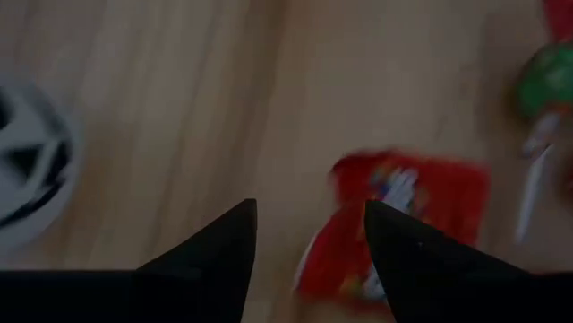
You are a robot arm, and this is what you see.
1. Operator question: how far should I jog the arm left/right and up/down to center on the stick at (544, 85)?
Centering the claw on the stick at (544, 85) means moving it 0.099 metres to the right and 0.045 metres up.
2. To grab the red packet at (403, 194), do I steer left or right?
With the gripper as reference, the red packet at (403, 194) sits to the right.
3. What's the approach distance from the fingertips to the red packet at (403, 194)?
Projected onto the approach axis, the distance from the fingertips to the red packet at (403, 194) comes to 0.020 metres.
4. What forward advance puts the fingertips level with the stick at (544, 85)?
The axial distance from the jaws to the stick at (544, 85) is 0.030 metres.
